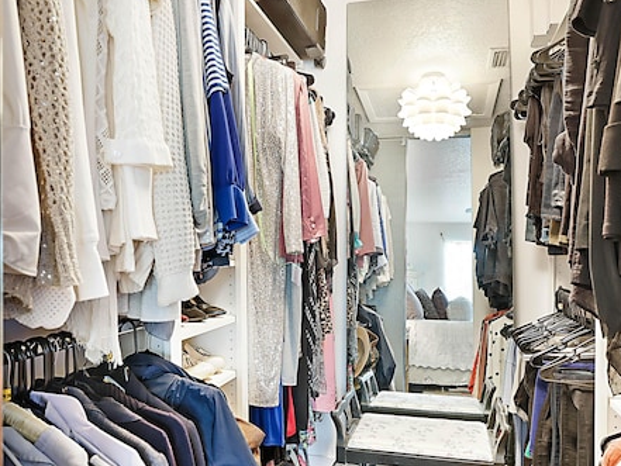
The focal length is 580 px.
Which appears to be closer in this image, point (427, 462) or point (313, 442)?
point (427, 462)

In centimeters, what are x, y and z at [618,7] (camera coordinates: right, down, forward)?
(43, -31, 79)

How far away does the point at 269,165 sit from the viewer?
6.05 ft

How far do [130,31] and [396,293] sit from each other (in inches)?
79.1

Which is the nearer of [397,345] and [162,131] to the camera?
[162,131]

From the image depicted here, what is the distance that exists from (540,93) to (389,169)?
36.4 inches

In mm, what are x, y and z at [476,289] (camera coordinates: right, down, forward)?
(773, 262, 2673)

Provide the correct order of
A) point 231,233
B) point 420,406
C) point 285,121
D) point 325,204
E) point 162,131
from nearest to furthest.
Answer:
point 162,131, point 231,233, point 285,121, point 325,204, point 420,406

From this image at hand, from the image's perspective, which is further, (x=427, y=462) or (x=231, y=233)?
(x=427, y=462)

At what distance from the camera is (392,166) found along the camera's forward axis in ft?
9.22

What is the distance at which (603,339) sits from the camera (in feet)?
4.43

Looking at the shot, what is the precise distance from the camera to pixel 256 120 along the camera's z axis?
1.82 meters

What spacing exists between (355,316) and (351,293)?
0.11 m

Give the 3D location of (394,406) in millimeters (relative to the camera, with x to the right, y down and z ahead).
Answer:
(393, 803, 2670)

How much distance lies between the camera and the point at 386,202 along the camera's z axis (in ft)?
9.25

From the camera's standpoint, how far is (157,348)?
1.57 metres

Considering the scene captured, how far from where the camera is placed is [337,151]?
9.18 ft

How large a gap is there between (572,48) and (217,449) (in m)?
1.09

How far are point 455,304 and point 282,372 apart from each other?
102cm

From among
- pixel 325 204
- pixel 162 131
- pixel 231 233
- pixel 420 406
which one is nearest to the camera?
pixel 162 131

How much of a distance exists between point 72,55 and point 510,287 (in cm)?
215

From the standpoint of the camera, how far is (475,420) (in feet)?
8.21

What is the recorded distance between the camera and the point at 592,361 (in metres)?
1.65
